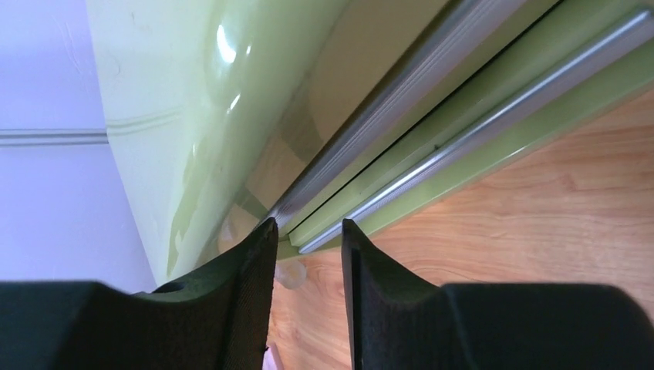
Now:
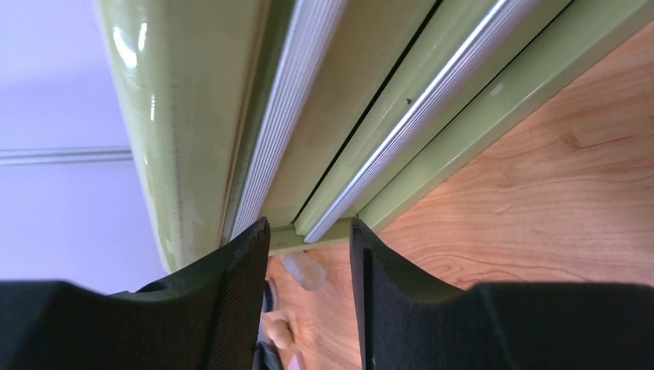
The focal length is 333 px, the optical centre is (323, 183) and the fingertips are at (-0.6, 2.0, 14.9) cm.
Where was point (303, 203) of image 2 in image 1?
[303, 219]
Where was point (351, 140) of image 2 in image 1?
[365, 171]
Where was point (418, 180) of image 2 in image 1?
[417, 199]
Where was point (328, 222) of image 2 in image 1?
[330, 237]
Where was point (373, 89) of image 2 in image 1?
[403, 131]
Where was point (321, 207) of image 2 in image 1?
[323, 225]
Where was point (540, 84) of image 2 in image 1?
[549, 132]
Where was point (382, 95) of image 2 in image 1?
[407, 137]
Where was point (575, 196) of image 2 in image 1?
[569, 231]
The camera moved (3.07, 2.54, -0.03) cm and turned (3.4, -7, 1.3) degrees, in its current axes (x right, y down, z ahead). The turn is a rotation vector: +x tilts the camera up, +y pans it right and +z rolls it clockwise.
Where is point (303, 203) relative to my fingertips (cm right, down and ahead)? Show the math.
Same point in image 1: (303, 219)
Lens distortion: small
Without the rotation = (303, 219) rotated by (-3.4, 7, -1.3) degrees = (345, 239)
Shift in x = 345 − 303 = 42 px
Pixels from centre = 345 − 323 = 22 px
Depth = (focal length × move right − pixels from centre × move ahead) ÷ shift = (333 × 3.07 − 22 × (-0.03)) ÷ 42 = (1022.31 − (-0.66)) ÷ 42 = 1022.97 ÷ 42 = 24.4 cm
Right of the camera = (x − centre x) × depth ÷ focal length = (303 − 323) × 24.4 ÷ 333 = -1.5 cm
Down from the camera = (y − centre y) × depth ÷ focal length = (203 − 183) × 24.4 ÷ 333 = 1.5 cm
From the fingertips = (right, down, depth) − fingertips = (-1.5, 1.5, 24.4) − (-0.6, 2.0, 14.9) = (-0.9, -0.5, 9.5) cm
Between the fingers? no
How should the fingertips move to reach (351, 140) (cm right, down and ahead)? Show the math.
Same point in image 1: (365, 171)
Lens distortion: small
Without the rotation = (365, 171) rotated by (-3.4, 7, -1.3) degrees = (407, 189)
Shift in x = 407 − 351 = 56 px
Pixels from centre = 407 − 323 = 84 px
Depth = (focal length × move right − pixels from centre × move ahead) ÷ shift = (333 × 3.07 − 84 × (-0.03)) ÷ 56 = (1022.31 − (-2.52)) ÷ 56 = 1024.83 ÷ 56 = 18.3 cm
Right of the camera = (x − centre x) × depth ÷ focal length = (351 − 323) × 18.3 ÷ 333 = 1.5 cm
Down from the camera = (y − centre y) × depth ÷ focal length = (140 − 183) × 18.3 ÷ 333 = -2.4 cm
From the fingertips = (right, down, depth) − fingertips = (1.5, -2.4, 18.3) − (-0.6, 2.0, 14.9) = (2.1, -4.4, 3.4) cm
Between the fingers? no
